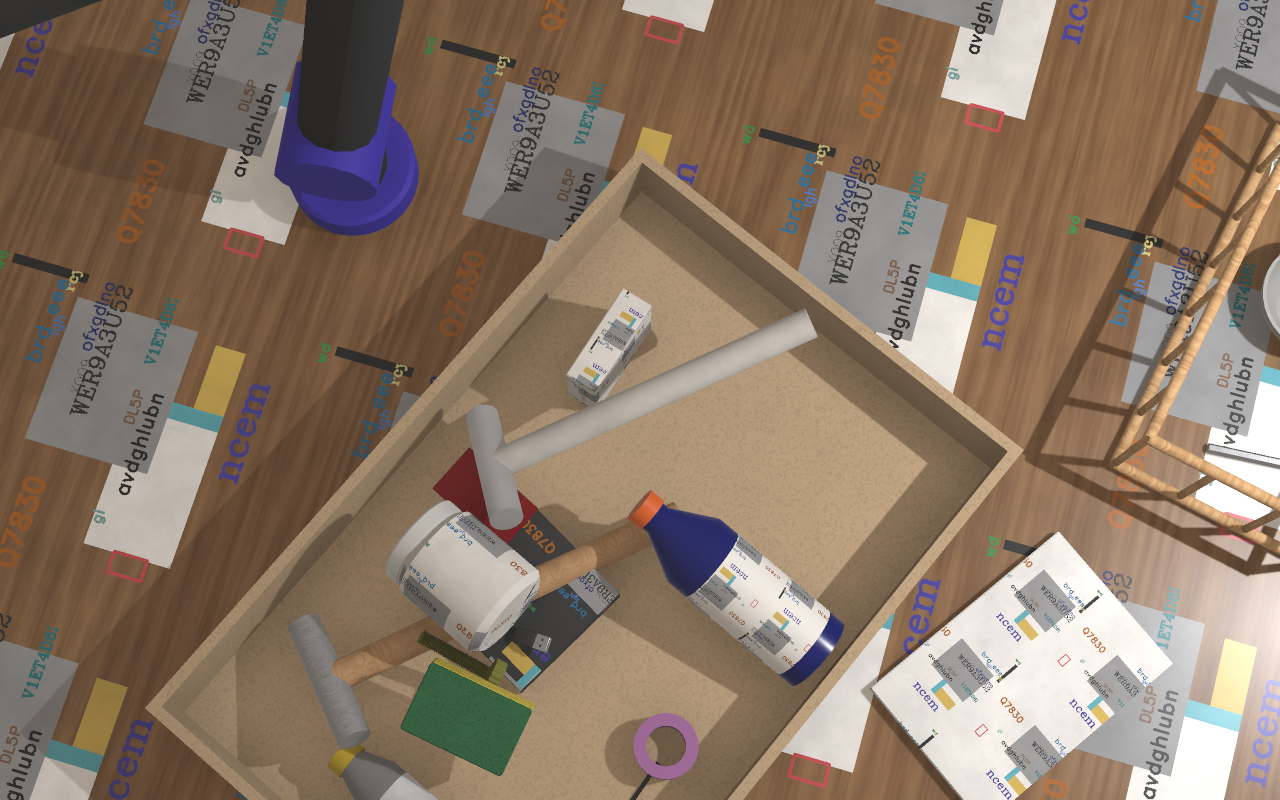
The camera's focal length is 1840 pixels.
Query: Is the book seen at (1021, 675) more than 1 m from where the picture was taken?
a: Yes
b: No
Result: a
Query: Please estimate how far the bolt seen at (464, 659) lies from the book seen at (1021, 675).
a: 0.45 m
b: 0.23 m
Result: a
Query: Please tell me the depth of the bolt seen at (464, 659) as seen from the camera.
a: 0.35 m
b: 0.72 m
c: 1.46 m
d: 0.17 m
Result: c
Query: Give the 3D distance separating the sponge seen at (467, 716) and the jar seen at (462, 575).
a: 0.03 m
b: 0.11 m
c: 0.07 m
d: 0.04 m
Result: b
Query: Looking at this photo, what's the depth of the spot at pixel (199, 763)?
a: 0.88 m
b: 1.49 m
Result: b
